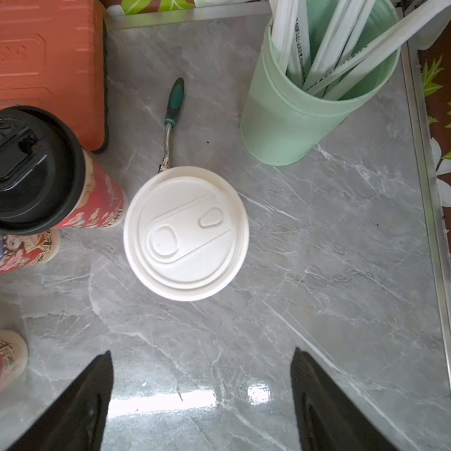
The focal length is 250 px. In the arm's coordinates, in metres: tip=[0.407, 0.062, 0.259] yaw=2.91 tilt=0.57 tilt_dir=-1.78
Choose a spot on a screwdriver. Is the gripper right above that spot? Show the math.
Screwdriver: at (172, 106)
Spot straight below the gripper: (199, 286)
Offset right in the image ~ -0.038 m
Offset up in the image ~ 0.224 m
Image right, in the arm's axes = (cos(yaw), sin(yaw)) = (cos(2.91), sin(2.91)) = (-0.973, 0.230)
Image up, in the arm's axes = (-sin(yaw), cos(yaw)) = (-0.230, -0.973)
Move = offset right * image right + offset up * image up = -0.038 * (-0.973, 0.230) + 0.224 * (-0.230, -0.973) = (-0.015, -0.227) m
Goal = tip + move = (0.407, 0.062) + (-0.015, -0.227) = (0.392, -0.165) m
Distance to move = sqrt((-0.015)**2 + (-0.227)**2) = 0.227 m
Lined up (within 0.02 m)? 0.227 >= 0.02, so no
